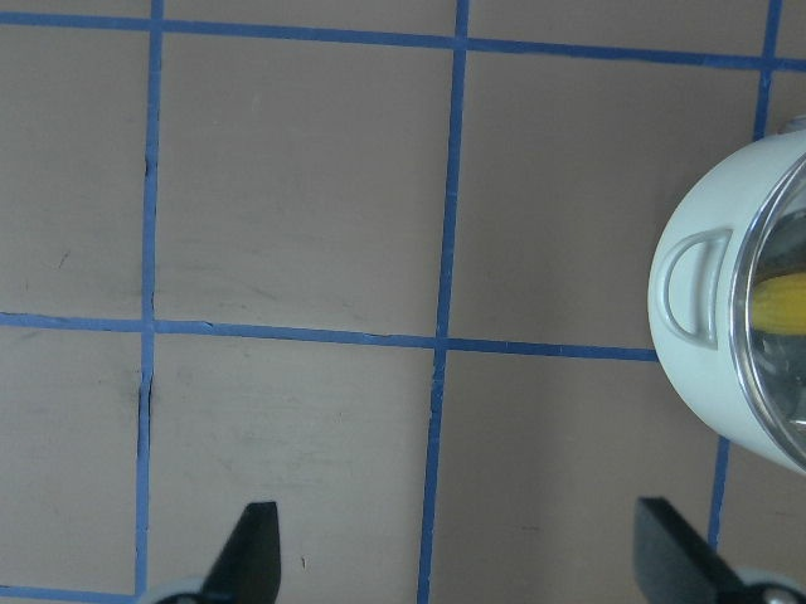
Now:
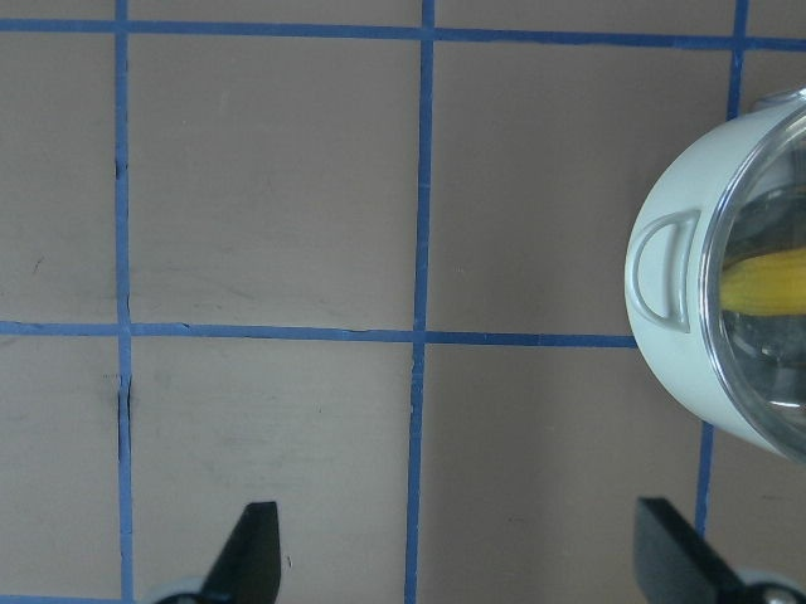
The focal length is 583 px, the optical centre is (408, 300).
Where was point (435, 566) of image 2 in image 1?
[448, 572]
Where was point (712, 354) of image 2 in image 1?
[738, 370]
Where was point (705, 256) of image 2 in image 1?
[737, 274]
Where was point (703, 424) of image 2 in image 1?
[719, 439]
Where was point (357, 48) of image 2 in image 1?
[390, 55]
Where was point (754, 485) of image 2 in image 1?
[767, 501]
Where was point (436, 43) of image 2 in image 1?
[468, 53]
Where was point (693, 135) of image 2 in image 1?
[719, 153]
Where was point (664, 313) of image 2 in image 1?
[692, 329]
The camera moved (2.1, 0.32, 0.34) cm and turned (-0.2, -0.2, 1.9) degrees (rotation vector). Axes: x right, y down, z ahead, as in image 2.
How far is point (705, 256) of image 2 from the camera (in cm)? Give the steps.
Match in image 1: (737, 274)
Lens distortion: small
Without the rotation = (737, 274) rotated by (0.2, 0.2, -1.9) degrees = (739, 261)
Shift in x = 739 - 705 = 34 px
Pixels from centre = 739 - 408 = 331 px
Depth = (focal length × move right - pixels from centre × move ahead) / shift = (583 × 2.1 - 331 × 0.34) / 34 = (1224.3 - 112.54) / 34 = 1111.76 / 34 = 32.7 cm
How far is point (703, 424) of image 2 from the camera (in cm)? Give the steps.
Match in image 1: (719, 439)
Lens distortion: small
Without the rotation = (719, 439) rotated by (0.2, 0.2, -1.9) degrees = (726, 427)
Shift in x = 726 - 703 = 23 px
Pixels from centre = 726 - 408 = 318 px
Depth = (focal length × move right - pixels from centre × move ahead) / shift = (583 × 2.1 - 318 × 0.34) / 23 = (1224.3 - 108.12) / 23 = 1116.18 / 23 = 48.5 cm
